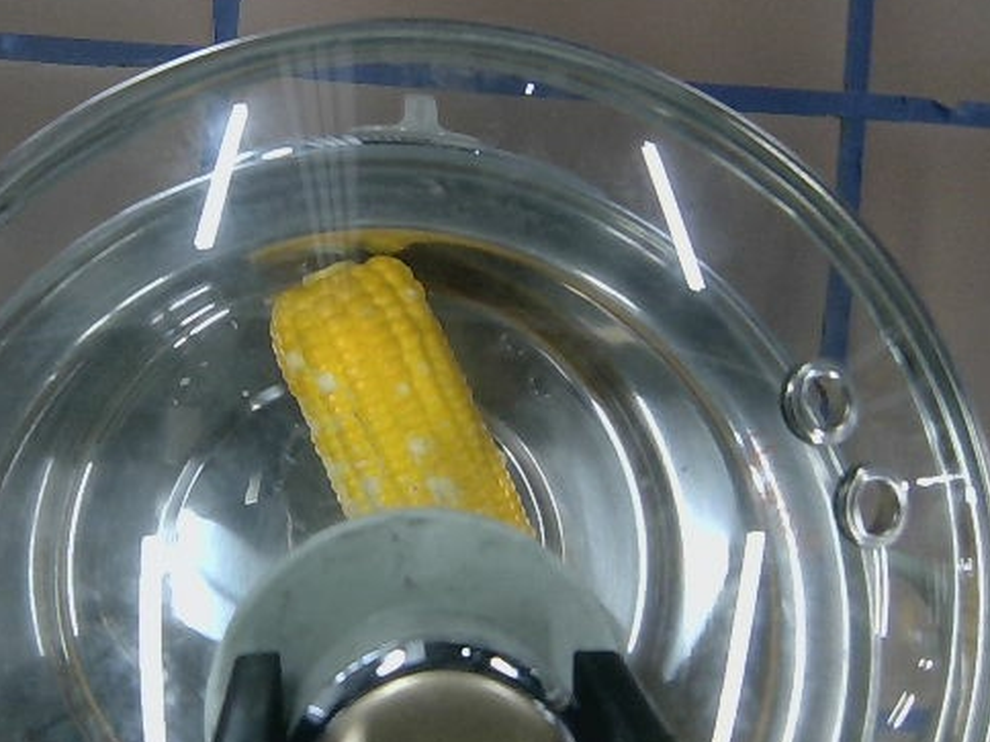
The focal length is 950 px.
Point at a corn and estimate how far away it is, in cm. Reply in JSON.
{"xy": [373, 373], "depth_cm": 25.6}
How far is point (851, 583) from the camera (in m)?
0.23
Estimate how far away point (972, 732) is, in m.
0.20
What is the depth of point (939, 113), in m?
0.36
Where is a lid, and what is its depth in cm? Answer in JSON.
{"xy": [5, 608], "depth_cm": 22.4}
